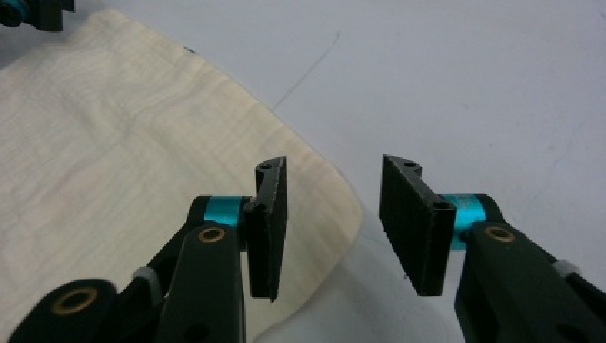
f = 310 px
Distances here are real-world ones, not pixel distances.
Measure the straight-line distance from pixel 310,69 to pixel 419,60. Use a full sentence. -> In the real scene, pixel 310,69 and pixel 419,60 are separated by 0.061 m, point to point.
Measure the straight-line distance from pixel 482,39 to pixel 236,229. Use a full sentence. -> In the real scene, pixel 482,39 and pixel 236,229 are separated by 0.171 m, point to point.
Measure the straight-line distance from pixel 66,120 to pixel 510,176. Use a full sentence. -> In the real scene, pixel 66,120 and pixel 510,176 are separated by 0.264 m, point to point.
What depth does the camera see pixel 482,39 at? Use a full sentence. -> As far as I can tell, pixel 482,39 is 0.167 m from the camera.
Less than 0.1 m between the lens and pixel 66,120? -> No
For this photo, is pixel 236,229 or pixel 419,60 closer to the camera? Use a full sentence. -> Comparing pixel 236,229 with pixel 419,60, the nearer to the camera is pixel 236,229.
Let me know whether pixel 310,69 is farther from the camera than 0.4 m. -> No
